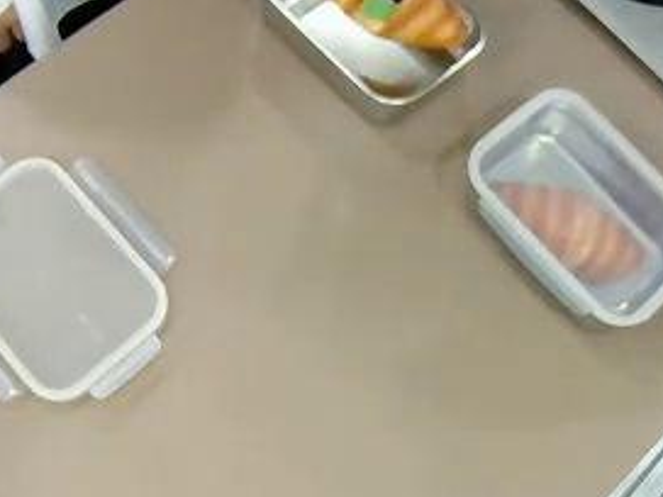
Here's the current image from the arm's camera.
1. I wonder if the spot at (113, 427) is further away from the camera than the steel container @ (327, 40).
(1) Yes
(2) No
(2)
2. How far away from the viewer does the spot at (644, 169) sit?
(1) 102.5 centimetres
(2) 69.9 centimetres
(2)
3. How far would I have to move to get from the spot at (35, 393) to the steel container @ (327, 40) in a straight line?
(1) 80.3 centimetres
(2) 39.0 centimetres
(2)
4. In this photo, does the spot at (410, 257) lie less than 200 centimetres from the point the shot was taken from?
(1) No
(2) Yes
(2)
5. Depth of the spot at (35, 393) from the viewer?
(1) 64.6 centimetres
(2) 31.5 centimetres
(1)
